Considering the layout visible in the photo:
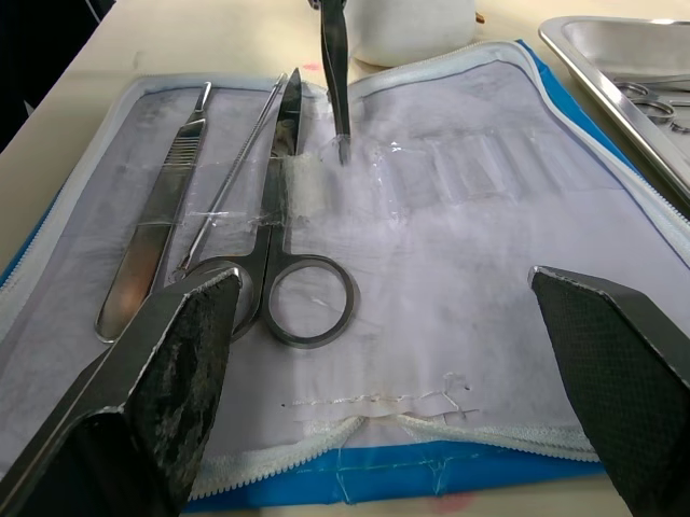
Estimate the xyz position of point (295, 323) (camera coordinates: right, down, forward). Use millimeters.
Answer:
(-11, 16, 93)

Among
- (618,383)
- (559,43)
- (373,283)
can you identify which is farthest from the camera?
(559,43)

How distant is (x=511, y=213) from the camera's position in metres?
0.114

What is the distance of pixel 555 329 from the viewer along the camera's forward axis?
0.284ft

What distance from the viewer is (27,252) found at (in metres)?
0.104

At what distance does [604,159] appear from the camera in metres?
0.125

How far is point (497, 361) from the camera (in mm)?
87

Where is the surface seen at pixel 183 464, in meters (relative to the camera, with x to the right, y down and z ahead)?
(-0.026, 0.034, 0.068)

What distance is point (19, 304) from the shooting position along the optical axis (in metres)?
0.094

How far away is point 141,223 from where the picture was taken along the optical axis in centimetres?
11.5

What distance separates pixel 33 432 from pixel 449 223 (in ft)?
0.329

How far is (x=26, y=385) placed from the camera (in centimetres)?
8.1

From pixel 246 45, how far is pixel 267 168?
11.4cm

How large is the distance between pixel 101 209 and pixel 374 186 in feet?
0.251

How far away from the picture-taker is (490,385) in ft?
0.275

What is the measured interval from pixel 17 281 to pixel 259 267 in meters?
0.056

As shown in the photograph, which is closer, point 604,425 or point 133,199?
point 604,425

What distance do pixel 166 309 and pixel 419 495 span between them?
5.5cm

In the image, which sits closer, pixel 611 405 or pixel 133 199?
pixel 611 405

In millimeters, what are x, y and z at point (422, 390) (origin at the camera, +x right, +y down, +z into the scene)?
(15, 27, 83)

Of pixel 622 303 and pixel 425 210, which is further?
pixel 425 210

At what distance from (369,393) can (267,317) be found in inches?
1.11

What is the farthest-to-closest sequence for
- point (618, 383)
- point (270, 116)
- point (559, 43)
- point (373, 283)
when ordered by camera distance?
point (559, 43), point (270, 116), point (373, 283), point (618, 383)
